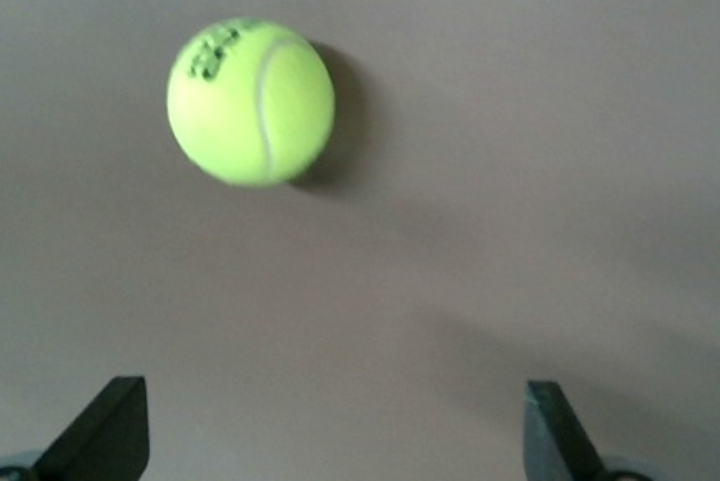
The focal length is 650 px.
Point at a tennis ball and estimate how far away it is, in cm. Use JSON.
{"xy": [250, 90], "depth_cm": 23.2}
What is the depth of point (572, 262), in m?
0.262
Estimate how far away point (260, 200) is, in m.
0.304
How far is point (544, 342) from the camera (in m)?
0.271
